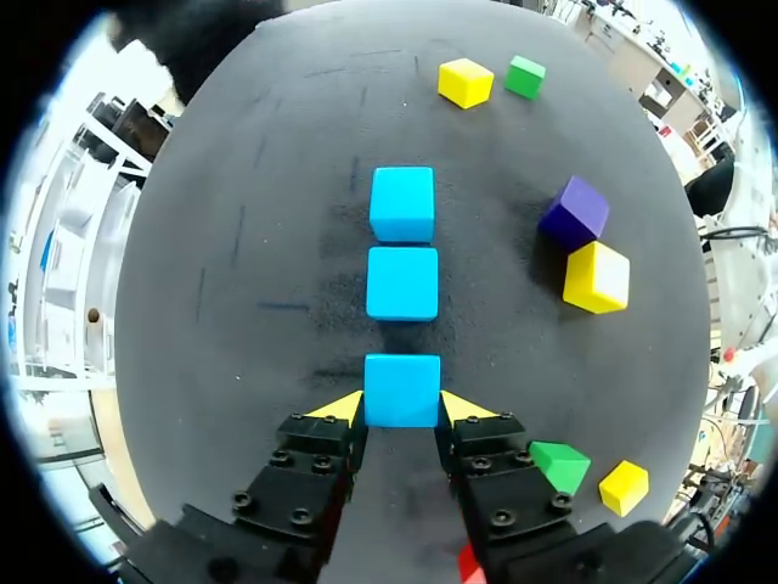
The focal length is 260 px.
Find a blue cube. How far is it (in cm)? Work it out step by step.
Pixel: (404, 189)
Edges: (371, 205), (433, 205)
Span in pixels = 433 - 371 = 62 px
Physical span ≈ 2.9 cm
Distance from the camera = focal length * physical span / span in pixels = 260 * 2.9 / 62 = 12.2 cm
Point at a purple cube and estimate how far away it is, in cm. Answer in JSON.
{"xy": [574, 219], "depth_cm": 11.0}
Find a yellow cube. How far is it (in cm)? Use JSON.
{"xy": [466, 82], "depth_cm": 13.0}
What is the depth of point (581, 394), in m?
0.123
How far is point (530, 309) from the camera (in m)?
0.133
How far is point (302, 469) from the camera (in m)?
0.059
